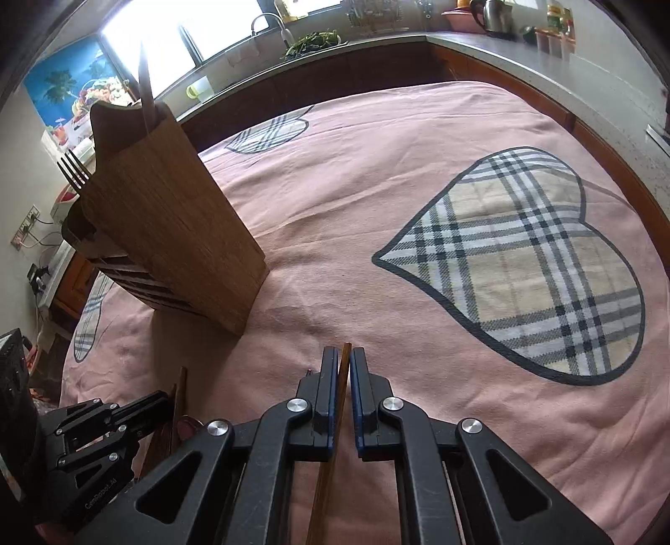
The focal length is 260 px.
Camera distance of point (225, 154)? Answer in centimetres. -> 37.7 cm.
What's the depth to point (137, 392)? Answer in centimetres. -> 16.8 cm.
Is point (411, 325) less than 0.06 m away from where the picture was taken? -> No.
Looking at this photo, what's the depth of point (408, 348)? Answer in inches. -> 5.1 in.
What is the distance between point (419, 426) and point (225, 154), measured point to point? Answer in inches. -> 18.5 in.
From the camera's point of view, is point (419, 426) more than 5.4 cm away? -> Yes.
